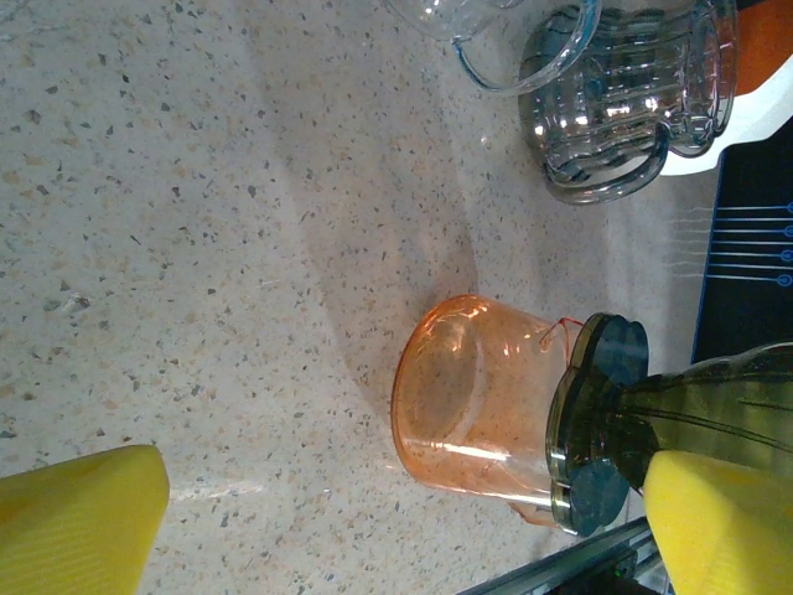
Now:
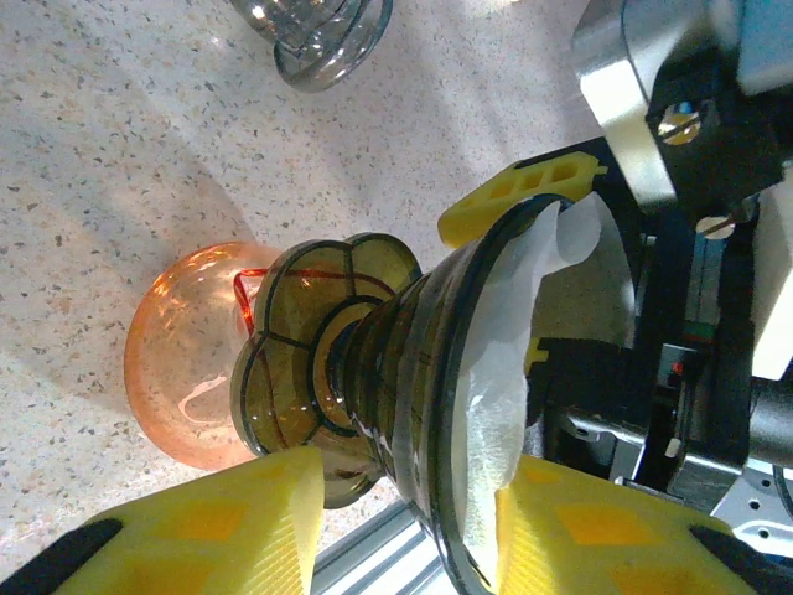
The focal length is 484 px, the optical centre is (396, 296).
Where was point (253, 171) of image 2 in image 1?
[492, 247]
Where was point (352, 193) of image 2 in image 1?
[538, 288]
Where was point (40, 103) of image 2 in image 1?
[407, 156]
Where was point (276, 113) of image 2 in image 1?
[516, 209]
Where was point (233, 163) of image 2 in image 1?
[484, 236]
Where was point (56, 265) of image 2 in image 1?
[376, 273]
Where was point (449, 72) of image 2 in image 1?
[613, 215]
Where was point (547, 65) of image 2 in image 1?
[669, 231]
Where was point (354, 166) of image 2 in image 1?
[545, 267]
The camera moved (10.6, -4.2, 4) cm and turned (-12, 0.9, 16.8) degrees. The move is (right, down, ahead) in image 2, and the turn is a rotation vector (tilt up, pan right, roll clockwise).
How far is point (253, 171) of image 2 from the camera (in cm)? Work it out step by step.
Same point in image 1: (492, 247)
Lens distortion: small
With the camera's turn undone = (492, 247) rotated by (12, -0.9, -16.8) degrees = (454, 116)
Shift in x = 454 - 253 = 201 px
Pixels from centre = 454 - 396 = 58 px
Depth = (focal length * move right - pixels from centre * move ahead) / shift = (484 * 10.6 - 58 * 4) / 201 = (5130.4 - 232) / 201 = 4898.4 / 201 = 24.4 cm
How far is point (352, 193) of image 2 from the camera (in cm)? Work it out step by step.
Same point in image 1: (538, 288)
Lens distortion: small
With the camera's turn undone = (538, 288) rotated by (12, -0.9, -16.8) degrees = (511, 145)
Shift in x = 511 - 352 = 159 px
Pixels from centre = 511 - 396 = 115 px
Depth = (focal length * move right - pixels from centre * move ahead) / shift = (484 * 10.6 - 115 * 4) / 159 = (5130.4 - 460) / 159 = 4670.4 / 159 = 29.4 cm
